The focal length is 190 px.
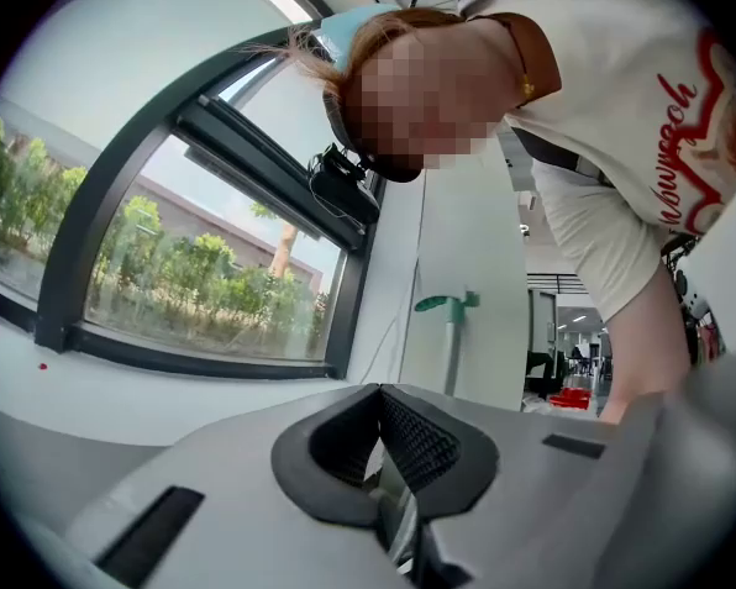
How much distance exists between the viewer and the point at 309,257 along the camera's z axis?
0.811 m

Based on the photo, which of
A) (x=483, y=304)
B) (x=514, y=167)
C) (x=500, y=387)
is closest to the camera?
(x=500, y=387)

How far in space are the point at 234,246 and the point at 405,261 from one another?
669mm

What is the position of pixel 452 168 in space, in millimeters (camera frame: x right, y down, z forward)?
(429, -651, 789)

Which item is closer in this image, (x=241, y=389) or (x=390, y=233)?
(x=241, y=389)

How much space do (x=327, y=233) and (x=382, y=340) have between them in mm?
530

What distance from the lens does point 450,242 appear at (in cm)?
70.1

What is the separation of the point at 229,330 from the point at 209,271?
0.204 metres

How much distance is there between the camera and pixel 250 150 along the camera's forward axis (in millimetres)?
441

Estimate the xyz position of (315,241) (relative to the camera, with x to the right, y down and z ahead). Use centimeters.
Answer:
(-24.5, -24.6, 83.0)

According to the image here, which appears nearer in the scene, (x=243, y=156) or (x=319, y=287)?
(x=243, y=156)

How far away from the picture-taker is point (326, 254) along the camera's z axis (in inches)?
35.13

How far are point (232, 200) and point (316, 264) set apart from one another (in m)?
0.438

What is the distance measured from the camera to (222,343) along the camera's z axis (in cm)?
52.3

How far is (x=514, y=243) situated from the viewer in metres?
0.549

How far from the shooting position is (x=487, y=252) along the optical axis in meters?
0.603

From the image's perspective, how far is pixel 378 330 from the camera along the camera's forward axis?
0.774 m
